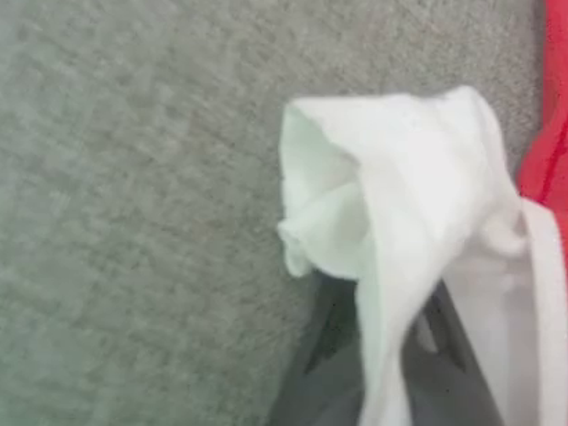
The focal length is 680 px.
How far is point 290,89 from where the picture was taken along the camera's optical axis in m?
0.096

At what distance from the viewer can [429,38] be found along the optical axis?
109mm

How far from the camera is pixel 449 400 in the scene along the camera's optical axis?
70mm

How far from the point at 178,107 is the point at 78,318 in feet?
0.091

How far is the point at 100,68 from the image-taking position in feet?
0.280

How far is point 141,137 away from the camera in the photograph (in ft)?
0.283

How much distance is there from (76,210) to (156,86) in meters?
0.018

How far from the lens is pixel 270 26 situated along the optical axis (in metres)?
0.096

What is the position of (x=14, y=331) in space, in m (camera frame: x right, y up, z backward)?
(-0.028, -0.012, -0.079)

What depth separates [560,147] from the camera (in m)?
0.114

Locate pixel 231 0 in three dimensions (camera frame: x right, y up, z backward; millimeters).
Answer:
(-7, 29, -94)

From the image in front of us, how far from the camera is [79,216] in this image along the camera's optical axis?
3.25 inches

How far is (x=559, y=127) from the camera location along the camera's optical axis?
0.115 meters

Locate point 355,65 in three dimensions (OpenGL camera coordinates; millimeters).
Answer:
(11, 22, -102)
